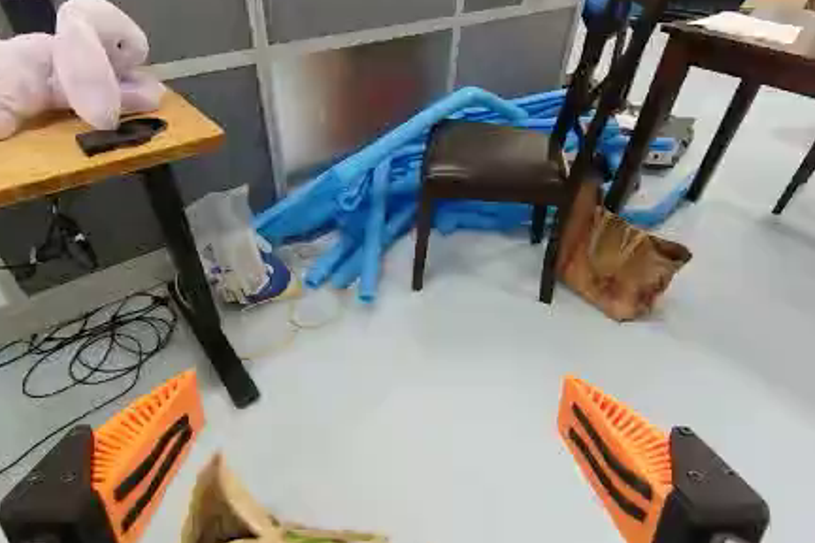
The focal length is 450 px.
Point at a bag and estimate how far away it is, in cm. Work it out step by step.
Location: (615, 264)
Edges: (580, 295), (633, 224)
Span in the image = √((633 - 580)² + (295 - 224)²) = 89 px
True span ≈ 29.0 cm
Distance = focal length × true span / span in the image = 450 × 29.0 / 89 = 146.6 cm
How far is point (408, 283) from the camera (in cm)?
157.4
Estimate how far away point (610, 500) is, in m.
0.143
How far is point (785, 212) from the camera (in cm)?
197.1
